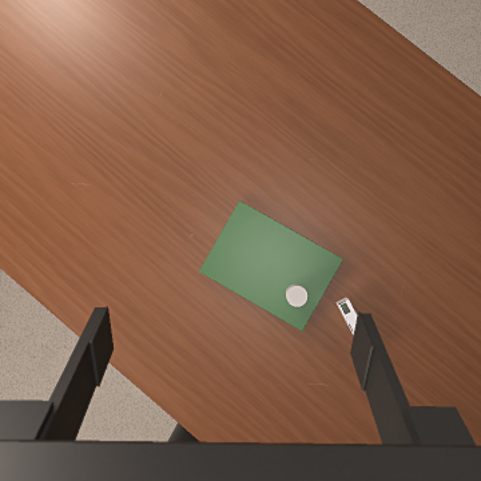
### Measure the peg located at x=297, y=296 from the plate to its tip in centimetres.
Approx. 3 cm

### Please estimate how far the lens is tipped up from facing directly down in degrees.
Approx. 4 degrees

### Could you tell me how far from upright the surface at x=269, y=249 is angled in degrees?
Approx. 90 degrees

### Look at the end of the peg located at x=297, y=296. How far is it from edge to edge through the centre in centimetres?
Approx. 2 cm

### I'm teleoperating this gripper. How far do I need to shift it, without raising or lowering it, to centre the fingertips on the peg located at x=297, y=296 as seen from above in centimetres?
Approx. 5 cm

